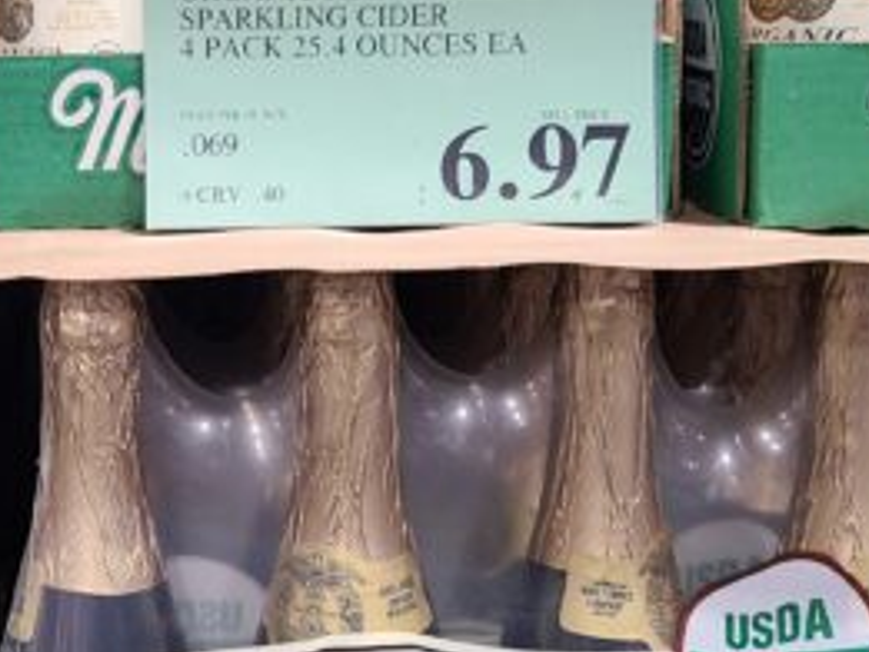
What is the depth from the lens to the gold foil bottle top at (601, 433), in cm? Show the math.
Edge pixels: (603, 269), (603, 580)
True span parallel to the image plane ~ 10.3 cm
Span in pixels = 580 - 269 = 311 px
Focal length ~ 1920 px
Distance = focal length * true span / span in pixels = 1920 * 10.3 / 311 = 63.6 cm
